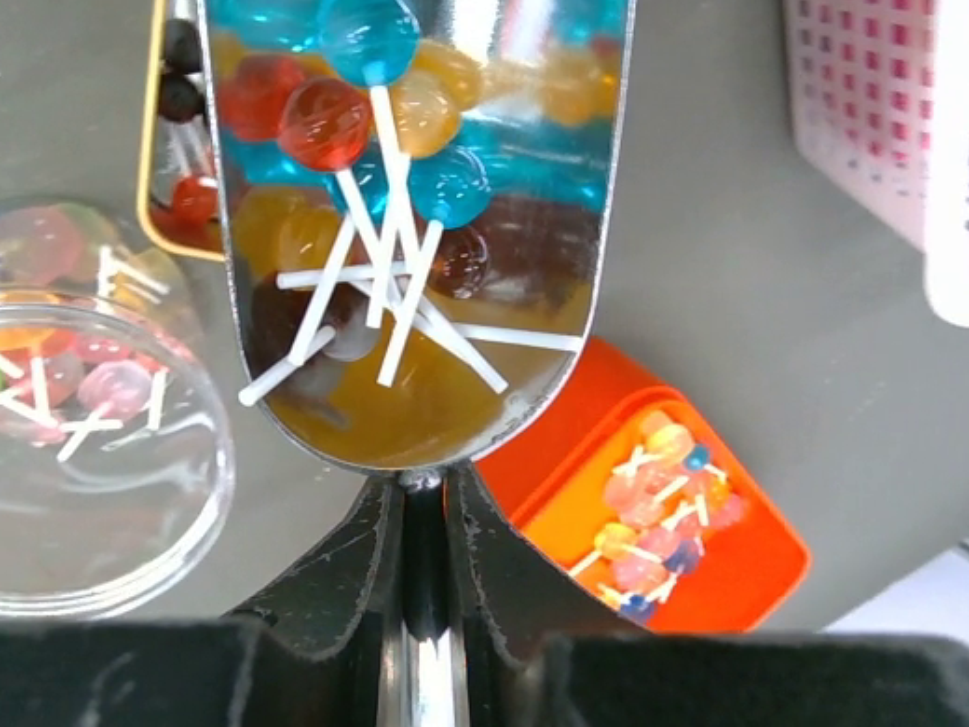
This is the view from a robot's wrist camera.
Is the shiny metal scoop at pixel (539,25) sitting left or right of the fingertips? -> It's right for the shiny metal scoop at pixel (539,25).
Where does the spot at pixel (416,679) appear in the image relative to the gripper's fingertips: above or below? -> In the image, the spot at pixel (416,679) is below the gripper's fingertips.
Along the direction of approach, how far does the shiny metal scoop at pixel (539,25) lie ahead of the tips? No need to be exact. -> 4 centimetres from the fingertips.
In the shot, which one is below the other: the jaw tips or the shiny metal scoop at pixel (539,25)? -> In the shot, the jaw tips are below the shiny metal scoop at pixel (539,25).
